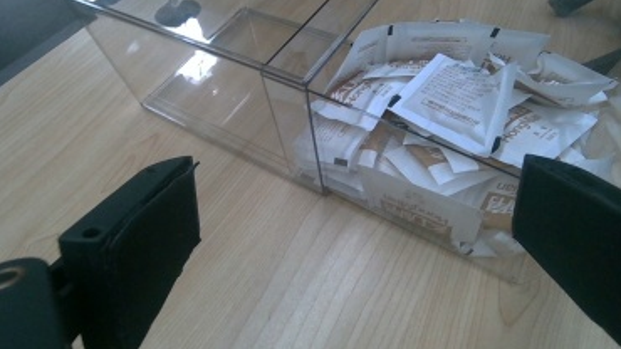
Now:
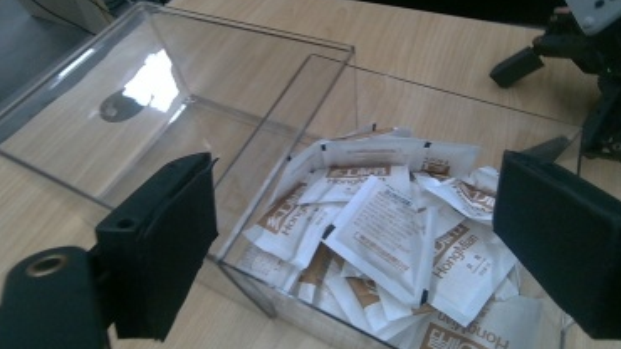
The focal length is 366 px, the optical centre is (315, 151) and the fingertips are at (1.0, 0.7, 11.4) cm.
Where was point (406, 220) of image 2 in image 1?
[476, 85]
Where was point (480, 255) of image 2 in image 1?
[546, 127]
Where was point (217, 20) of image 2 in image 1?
out of view
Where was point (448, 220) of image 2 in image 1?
[515, 96]
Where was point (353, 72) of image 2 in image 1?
out of view
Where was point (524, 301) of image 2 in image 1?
[592, 162]
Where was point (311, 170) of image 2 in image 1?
[370, 62]
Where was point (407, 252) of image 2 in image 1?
[477, 110]
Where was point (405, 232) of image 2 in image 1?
[475, 95]
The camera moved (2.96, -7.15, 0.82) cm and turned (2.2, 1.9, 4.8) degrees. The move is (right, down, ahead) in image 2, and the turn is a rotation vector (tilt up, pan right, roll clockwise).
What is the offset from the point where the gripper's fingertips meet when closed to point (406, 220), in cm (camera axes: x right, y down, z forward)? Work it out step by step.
Match in image 1: (476, 85)
Lens distortion: small
With the camera's turn undone = (476, 85) rotated by (-2.2, -1.9, -4.8) degrees = (455, 88)
Parallax in y = 88 − 220 = -132 px
Pixels from centre = 88 − 151 = -63 px
Depth = (focal length × move down − pixels from centre × move ahead) ÷ parallax = (366 × (-7.15) − (-63) × 0.82) ÷ (-132) = (-2616.9 − (-51.66)) ÷ (-132) = -2565.24 ÷ (-132) = 19.4 cm
Right of the camera = (x − centre x) × depth ÷ focal length = (406 − 315) × 19.4 ÷ 366 = 4.8 cm
Down from the camera = (y − centre y) × depth ÷ focal length = (220 − 151) × 19.4 ÷ 366 = 3.7 cm
From the fingertips = (right, down, depth) − fingertips = (4.8, 3.7, 19.4) − (1.0, 0.7, 11.4) = (3.8, 3.0, 8.0) cm
Between the fingers? no
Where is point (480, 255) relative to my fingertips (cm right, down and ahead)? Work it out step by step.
Match in image 1: (546, 127)
Lens distortion: small
With the camera's turn undone = (546, 127) rotated by (-2.2, -1.9, -4.8) degrees = (527, 123)
Parallax in y = 123 − 255 = -132 px
Pixels from centre = 123 − 151 = -28 px
Depth = (focal length × move down − pixels from centre × move ahead) ÷ parallax = (366 × (-7.15) − (-28) × 0.82) ÷ (-132) = (-2616.9 − (-22.96)) ÷ (-132) = -2593.94 ÷ (-132) = 19.7 cm
Right of the camera ≈ 9.0 cm
Down from the camera ≈ 5.7 cm
From the fingertips = (right, down, depth) − fingertips = (9.0, 5.7, 19.7) − (1.0, 0.7, 11.4) = (8.0, 5.0, 8.3) cm
Between the fingers? no
